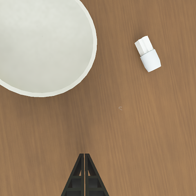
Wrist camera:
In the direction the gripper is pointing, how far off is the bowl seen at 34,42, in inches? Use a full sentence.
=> In the pointing direction, the distance still to close between the jaws and the bowl seen at 34,42 is 1.6 inches.
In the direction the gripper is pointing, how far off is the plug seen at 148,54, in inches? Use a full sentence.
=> In the pointing direction, the distance still to close between the jaws and the plug seen at 148,54 is 2.1 inches.
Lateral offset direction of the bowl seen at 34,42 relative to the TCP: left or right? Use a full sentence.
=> Relative to the end effector, the bowl seen at 34,42 falls on the left.
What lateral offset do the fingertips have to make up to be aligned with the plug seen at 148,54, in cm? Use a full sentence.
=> Laterally, the plug seen at 148,54 lies away from the gripper tips by 6.2 centimeters right.
